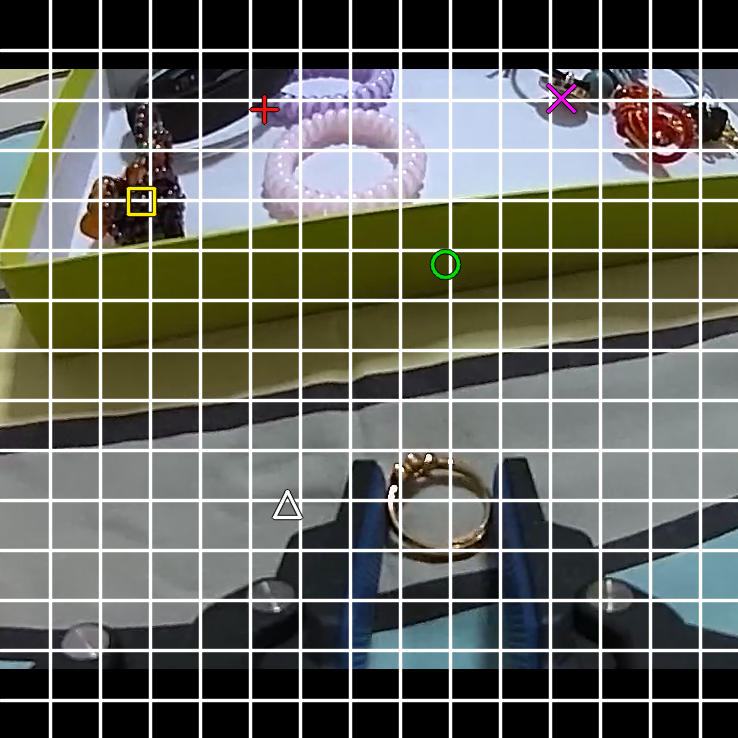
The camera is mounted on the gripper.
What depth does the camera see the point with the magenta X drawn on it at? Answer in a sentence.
From where the picture was taken, the point with the magenta X drawn on it is about 218 mm away.
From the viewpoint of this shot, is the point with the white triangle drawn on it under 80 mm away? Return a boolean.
False
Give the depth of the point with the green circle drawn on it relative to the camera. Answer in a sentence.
Along the camera's viewing axis, the point with the green circle drawn on it is 151 mm out.
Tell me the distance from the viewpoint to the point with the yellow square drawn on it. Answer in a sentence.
The camera is separated from the point with the yellow square drawn on it by 160 mm.
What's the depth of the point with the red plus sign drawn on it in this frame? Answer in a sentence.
The point with the red plus sign drawn on it is at a depth of 215 mm.
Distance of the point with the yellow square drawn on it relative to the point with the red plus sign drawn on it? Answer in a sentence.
Going straight from the point with the red plus sign drawn on it to the point with the yellow square drawn on it covers 79 mm.
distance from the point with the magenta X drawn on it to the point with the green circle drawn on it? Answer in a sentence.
Measured point to point, the point with the magenta X drawn on it and the point with the green circle drawn on it are 119 mm apart.
